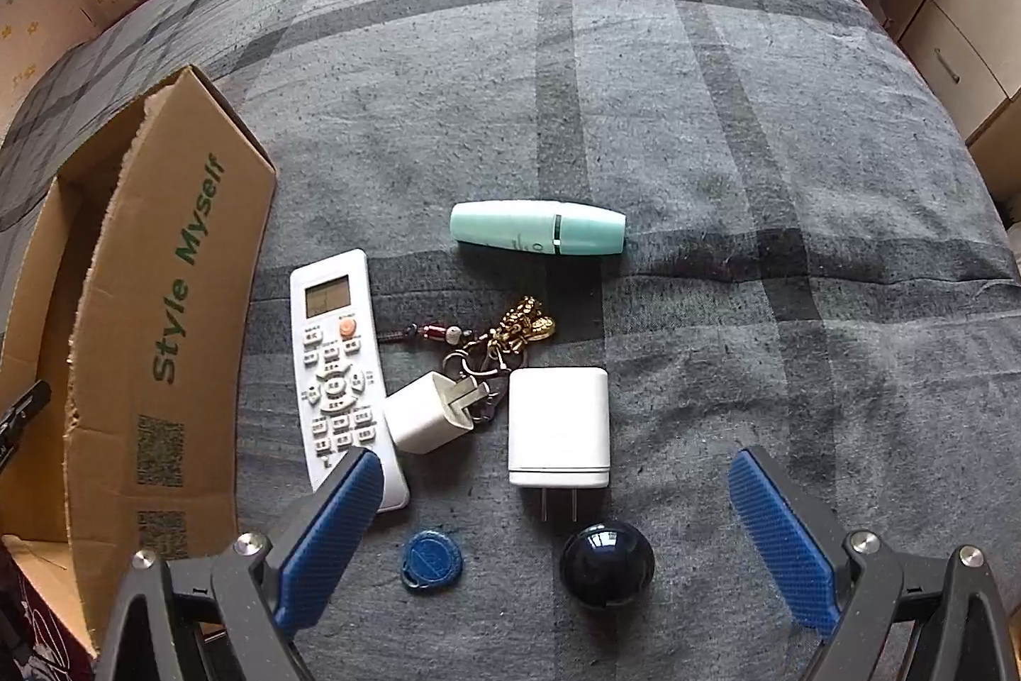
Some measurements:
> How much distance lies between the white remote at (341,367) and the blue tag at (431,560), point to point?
roughly 9.9 cm
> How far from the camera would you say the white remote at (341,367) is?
Approximately 19.1 cm.
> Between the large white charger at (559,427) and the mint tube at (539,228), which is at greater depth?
The mint tube sits farther back.
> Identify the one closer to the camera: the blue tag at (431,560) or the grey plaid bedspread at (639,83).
Closer: the blue tag
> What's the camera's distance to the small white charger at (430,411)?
Somewhere near 17.5 cm.
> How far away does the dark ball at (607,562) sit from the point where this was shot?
Close to 14.3 cm.
